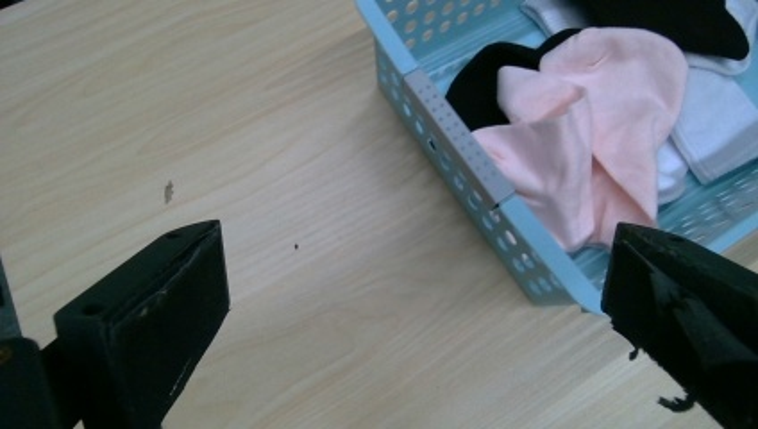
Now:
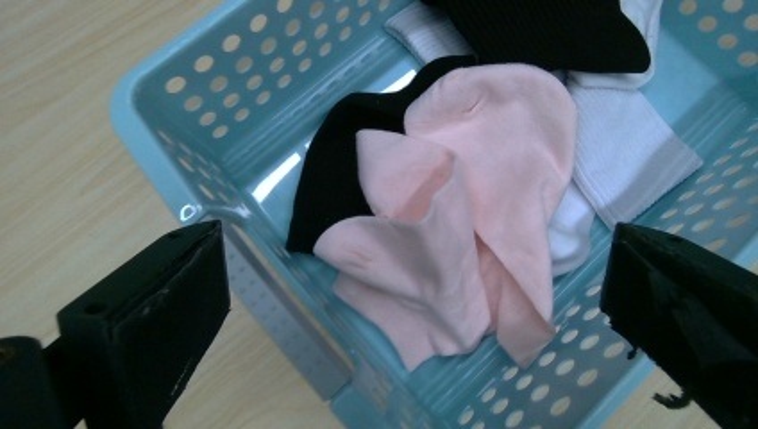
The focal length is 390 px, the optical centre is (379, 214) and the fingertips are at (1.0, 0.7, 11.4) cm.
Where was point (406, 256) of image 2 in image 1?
[536, 155]
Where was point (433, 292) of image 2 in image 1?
[556, 185]
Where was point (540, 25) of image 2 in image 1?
[657, 11]
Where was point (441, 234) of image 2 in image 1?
[572, 133]
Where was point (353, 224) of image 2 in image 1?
[491, 131]
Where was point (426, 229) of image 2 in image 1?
[563, 124]
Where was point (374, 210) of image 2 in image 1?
[513, 119]
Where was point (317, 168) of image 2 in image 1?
[457, 98]
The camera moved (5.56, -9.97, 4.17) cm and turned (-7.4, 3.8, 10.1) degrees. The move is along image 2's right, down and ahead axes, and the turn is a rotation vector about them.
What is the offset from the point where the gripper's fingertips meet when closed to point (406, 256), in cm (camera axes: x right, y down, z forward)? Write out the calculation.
Match in image 1: (536, 155)
Lens distortion: small
Without the rotation = (536, 155) rotated by (7.4, -3.8, -10.1) degrees = (494, 79)
Disparity in y = 79 - 256 = -177 px
Pixels from centre = 79 - 214 = -135 px
Depth = (focal length * move down - pixels from centre * move ahead) / disparity = (390 * (-9.97) - (-135) * 4.17) / (-177) = (-3888.3 - (-562.95)) / (-177) = -3325.35 / (-177) = 18.8 cm
Right of the camera = (x - centre x) * depth / focal length = (406 - 379) * 18.8 / 390 = 1.3 cm
Down from the camera = (y - centre y) * depth / focal length = (256 - 214) * 18.8 / 390 = 2.0 cm
From the fingertips = (right, down, depth) - fingertips = (1.3, 2.0, 18.8) - (1.0, 0.7, 11.4) = (0.3, 1.3, 7.4) cm
Between the fingers? no
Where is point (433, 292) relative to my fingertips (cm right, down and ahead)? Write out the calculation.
Match in image 1: (556, 185)
Lens distortion: small
Without the rotation = (556, 185) rotated by (7.4, -3.8, -10.1) degrees = (517, 107)
Disparity in y = 107 - 292 = -185 px
Pixels from centre = 107 - 214 = -107 px
Depth = (focal length * move down - pixels from centre * move ahead) / disparity = (390 * (-9.97) - (-107) * 4.17) / (-185) = (-3888.3 - (-446.19)) / (-185) = -3442.11 / (-185) = 18.6 cm
Right of the camera = (x - centre x) * depth / focal length = (433 - 379) * 18.6 / 390 = 2.6 cm
Down from the camera = (y - centre y) * depth / focal length = (292 - 214) * 18.6 / 390 = 3.7 cm
From the fingertips = (right, down, depth) - fingertips = (2.6, 3.7, 18.6) - (1.0, 0.7, 11.4) = (1.6, 3.0, 7.2) cm
Between the fingers? no
